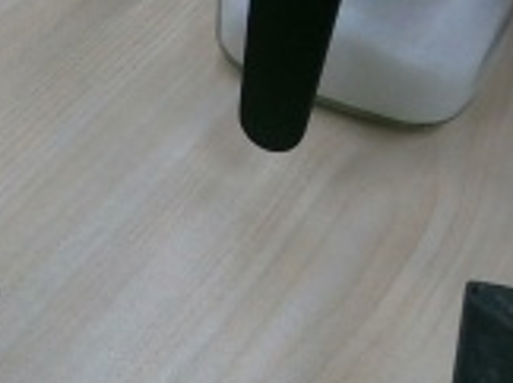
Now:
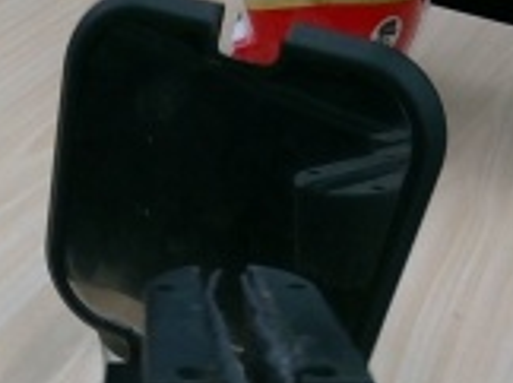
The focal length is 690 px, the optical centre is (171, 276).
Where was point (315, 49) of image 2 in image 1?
moved
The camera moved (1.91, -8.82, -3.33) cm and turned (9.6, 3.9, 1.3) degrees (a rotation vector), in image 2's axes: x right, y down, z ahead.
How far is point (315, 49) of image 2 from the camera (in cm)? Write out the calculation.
Match in image 1: it moved, so can't triangulate
Depth by eye ~ 11.6 cm
